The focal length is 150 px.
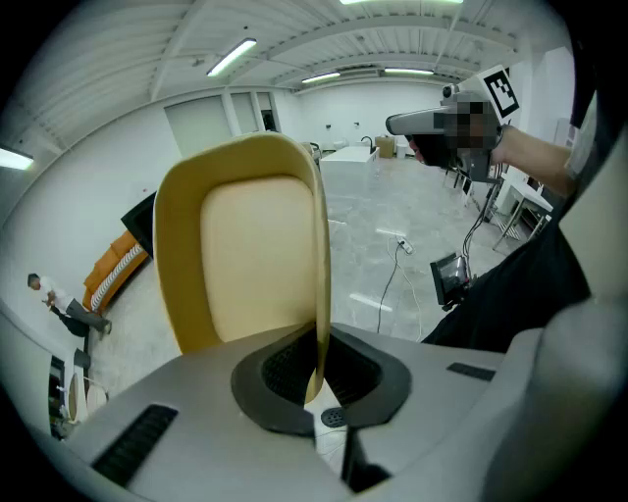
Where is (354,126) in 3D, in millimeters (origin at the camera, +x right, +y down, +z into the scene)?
(1365, -4214, 4083)

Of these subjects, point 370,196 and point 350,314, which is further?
point 370,196

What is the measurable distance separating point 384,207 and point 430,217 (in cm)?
65.7

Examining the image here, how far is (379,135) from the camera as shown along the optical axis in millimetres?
3950

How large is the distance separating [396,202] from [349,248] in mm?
1251

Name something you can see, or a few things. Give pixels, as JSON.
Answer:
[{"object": "container", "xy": [249, 254]}]

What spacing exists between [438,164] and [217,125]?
15.137 ft

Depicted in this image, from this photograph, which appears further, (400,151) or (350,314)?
(400,151)

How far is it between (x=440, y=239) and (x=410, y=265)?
61.3cm

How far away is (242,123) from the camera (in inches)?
122.41

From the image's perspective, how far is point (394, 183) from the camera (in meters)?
2.51

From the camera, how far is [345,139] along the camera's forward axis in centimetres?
446.3

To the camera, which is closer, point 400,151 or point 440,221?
point 440,221

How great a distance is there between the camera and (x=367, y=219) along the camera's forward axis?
1.81m

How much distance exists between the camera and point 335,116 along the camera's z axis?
4.04 meters

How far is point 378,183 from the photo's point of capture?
2564 mm

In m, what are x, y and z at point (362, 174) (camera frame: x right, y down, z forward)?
(0.730, -1.164, 2.050)

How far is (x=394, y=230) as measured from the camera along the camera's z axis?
62.53 inches
